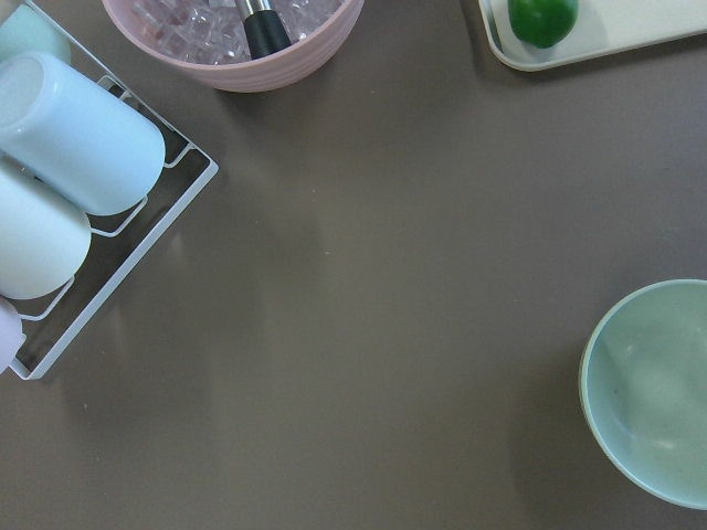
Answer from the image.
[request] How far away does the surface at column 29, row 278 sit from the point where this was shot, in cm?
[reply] 31.3 cm
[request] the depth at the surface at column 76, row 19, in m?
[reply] 0.458 m
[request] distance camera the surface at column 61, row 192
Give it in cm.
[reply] 31.1 cm
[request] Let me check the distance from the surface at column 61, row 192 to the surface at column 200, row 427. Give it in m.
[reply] 0.193 m
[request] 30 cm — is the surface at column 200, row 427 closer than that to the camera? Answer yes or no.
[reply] no
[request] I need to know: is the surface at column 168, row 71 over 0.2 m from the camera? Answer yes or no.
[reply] yes
